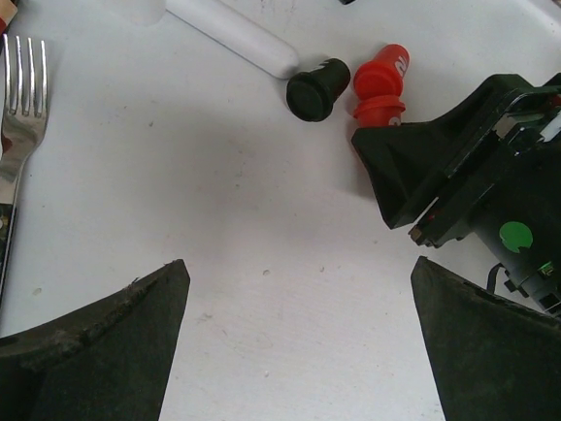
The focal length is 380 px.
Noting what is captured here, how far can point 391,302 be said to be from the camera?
268mm

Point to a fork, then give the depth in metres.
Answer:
(12, 129), 0.226 metres

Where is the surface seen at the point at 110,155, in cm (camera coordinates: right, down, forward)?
(-10.9, -3.5, 24.0)

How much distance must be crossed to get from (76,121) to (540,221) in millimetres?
264

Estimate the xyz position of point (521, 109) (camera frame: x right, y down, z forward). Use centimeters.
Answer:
(10.6, -4.4, 16.7)

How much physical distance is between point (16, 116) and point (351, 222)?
0.23m

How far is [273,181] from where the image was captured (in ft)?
0.87

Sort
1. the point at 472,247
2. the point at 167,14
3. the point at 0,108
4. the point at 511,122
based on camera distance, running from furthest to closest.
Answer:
the point at 472,247 → the point at 167,14 → the point at 0,108 → the point at 511,122

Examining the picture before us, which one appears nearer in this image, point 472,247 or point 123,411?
point 123,411

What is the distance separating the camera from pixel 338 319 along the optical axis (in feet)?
0.84

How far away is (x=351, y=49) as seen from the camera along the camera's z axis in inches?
11.96

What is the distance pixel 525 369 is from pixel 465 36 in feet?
1.11

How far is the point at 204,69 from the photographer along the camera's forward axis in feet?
0.88

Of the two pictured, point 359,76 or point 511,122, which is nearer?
point 511,122

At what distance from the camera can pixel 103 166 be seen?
23.8cm

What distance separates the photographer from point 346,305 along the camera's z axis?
26.0 centimetres

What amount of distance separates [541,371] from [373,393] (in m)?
0.20

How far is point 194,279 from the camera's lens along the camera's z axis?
0.24 metres
